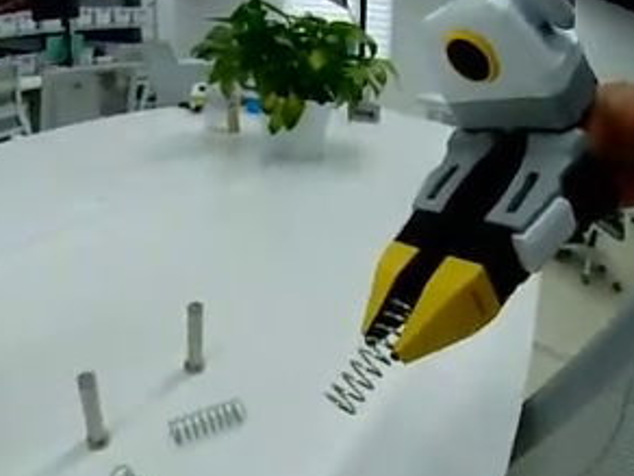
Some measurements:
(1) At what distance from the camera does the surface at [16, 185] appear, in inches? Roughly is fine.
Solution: 27 inches.
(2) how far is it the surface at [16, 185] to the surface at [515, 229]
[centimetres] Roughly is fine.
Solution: 78 centimetres.
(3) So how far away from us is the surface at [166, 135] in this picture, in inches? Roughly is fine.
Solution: 42 inches.
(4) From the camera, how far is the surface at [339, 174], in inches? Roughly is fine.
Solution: 35 inches.
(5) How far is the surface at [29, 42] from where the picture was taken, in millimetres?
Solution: 4444 millimetres.
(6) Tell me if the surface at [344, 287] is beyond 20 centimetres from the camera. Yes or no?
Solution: Yes.
